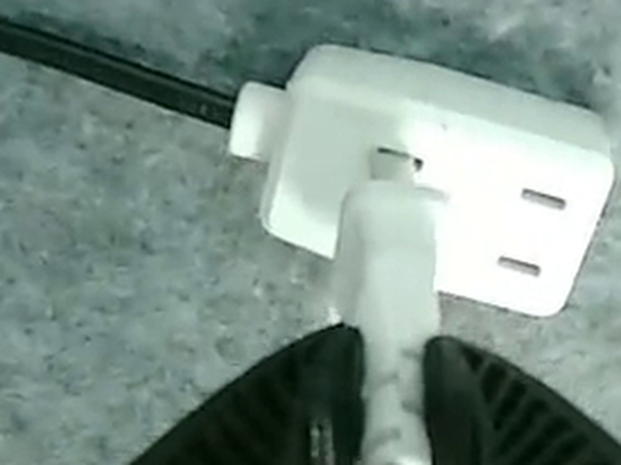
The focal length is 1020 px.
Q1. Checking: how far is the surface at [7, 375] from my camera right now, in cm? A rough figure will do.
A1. The surface at [7, 375] is at a depth of 19 centimetres.

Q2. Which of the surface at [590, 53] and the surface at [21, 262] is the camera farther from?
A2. Checking the surface at [590, 53] against the surface at [21, 262], the farther from the camera turns out to be the surface at [21, 262].

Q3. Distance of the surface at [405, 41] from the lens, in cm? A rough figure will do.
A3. The distance from the camera to the surface at [405, 41] is 14 centimetres.

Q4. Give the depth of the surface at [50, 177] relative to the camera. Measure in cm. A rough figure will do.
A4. In this image, the depth of the surface at [50, 177] is roughly 16 centimetres.

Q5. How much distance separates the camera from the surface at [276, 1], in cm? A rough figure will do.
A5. The range from the camera to the surface at [276, 1] is 14 centimetres.

